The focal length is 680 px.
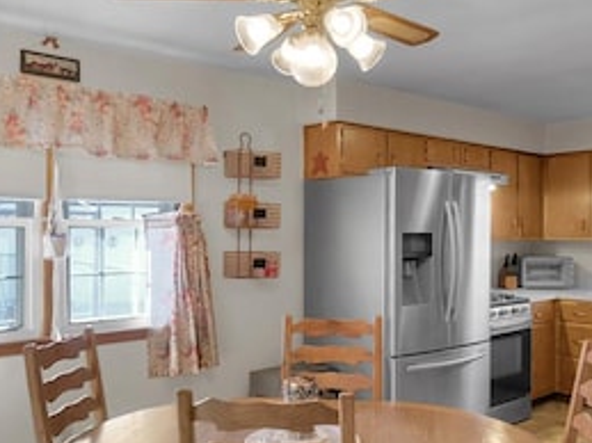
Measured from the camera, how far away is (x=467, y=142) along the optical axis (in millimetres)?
5103

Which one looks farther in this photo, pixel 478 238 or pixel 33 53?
pixel 478 238

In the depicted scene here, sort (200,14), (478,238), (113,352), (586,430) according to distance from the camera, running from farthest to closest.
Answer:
(478,238), (113,352), (200,14), (586,430)

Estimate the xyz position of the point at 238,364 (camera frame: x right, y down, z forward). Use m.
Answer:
(-0.33, 0.85, 3.98)

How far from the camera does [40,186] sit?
10.9 feet

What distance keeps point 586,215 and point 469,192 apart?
1842mm

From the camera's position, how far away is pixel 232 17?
3.03m

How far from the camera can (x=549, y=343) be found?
525cm

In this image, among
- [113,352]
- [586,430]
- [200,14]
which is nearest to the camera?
[586,430]

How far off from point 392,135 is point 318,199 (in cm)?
72

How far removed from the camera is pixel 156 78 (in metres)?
3.71

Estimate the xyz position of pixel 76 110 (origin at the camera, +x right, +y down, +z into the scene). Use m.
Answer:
(-1.07, -0.54, 3.40)

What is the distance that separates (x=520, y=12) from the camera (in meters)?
2.92

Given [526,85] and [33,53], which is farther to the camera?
[526,85]

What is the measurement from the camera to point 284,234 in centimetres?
421

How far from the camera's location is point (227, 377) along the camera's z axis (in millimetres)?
3924

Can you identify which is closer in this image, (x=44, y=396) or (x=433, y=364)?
(x=44, y=396)

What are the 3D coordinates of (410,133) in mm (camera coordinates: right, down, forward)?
(789, -592, 4624)

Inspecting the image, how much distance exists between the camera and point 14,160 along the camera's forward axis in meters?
3.25

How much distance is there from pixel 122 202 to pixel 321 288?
52.2 inches

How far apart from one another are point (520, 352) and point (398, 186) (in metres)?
1.81

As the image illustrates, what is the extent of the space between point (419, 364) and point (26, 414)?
6.99ft

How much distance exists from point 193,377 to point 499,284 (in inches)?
120
